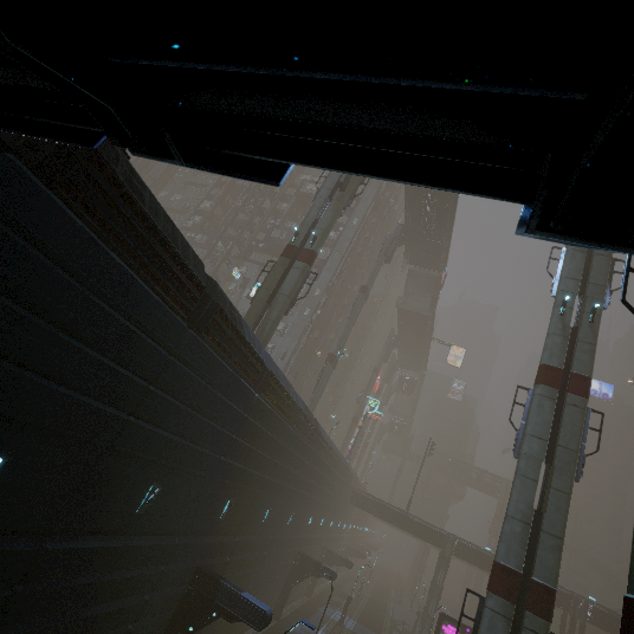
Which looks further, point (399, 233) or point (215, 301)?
point (399, 233)

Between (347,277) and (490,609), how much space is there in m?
43.5

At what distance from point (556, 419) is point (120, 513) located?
1736 cm

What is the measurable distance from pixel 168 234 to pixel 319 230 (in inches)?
625

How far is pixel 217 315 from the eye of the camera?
12.9m

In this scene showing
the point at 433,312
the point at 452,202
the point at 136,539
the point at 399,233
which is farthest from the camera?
the point at 433,312

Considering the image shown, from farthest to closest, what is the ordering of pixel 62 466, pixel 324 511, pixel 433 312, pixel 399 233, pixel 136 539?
pixel 433 312
pixel 399 233
pixel 324 511
pixel 136 539
pixel 62 466

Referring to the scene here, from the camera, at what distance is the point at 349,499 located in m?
48.3

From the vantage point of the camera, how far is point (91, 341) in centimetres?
834

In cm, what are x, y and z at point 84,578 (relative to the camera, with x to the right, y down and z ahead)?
(-627, 706, 1027)

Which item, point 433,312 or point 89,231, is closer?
point 89,231

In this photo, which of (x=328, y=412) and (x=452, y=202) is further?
(x=328, y=412)

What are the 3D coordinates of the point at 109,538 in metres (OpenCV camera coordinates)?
(-5.96, 6.37, 10.93)

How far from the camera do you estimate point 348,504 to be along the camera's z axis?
159ft

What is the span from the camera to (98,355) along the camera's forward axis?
863 centimetres

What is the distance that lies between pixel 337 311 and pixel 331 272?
756 cm

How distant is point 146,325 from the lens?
31.3 feet

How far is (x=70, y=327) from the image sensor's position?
25.6ft

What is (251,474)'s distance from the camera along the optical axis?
710 inches

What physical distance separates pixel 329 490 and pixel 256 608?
21.8m

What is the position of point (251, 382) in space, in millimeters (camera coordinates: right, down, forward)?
(-2819, 2818, 16315)

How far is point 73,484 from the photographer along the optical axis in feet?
30.3

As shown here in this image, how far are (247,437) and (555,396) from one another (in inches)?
556
